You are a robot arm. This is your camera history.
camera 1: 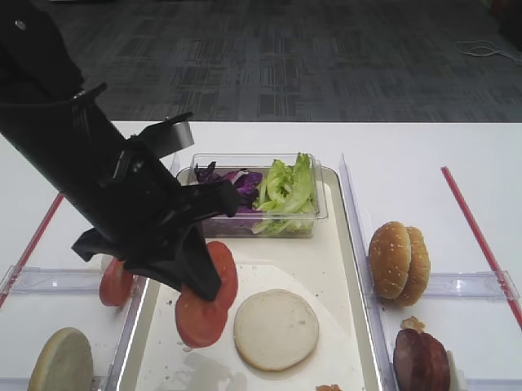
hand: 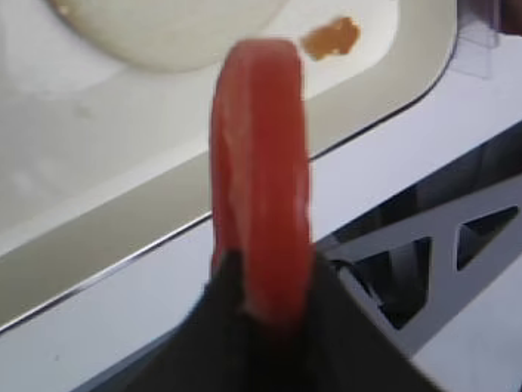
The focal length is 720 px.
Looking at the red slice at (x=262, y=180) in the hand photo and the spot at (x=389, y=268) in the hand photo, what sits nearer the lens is the red slice at (x=262, y=180) in the hand photo.
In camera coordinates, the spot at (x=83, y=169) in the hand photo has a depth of 244 mm.
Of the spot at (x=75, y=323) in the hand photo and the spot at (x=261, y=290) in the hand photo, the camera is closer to the spot at (x=261, y=290) in the hand photo.
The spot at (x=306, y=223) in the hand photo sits 97 mm from the camera.
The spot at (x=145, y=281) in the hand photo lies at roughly 281 mm from the camera.
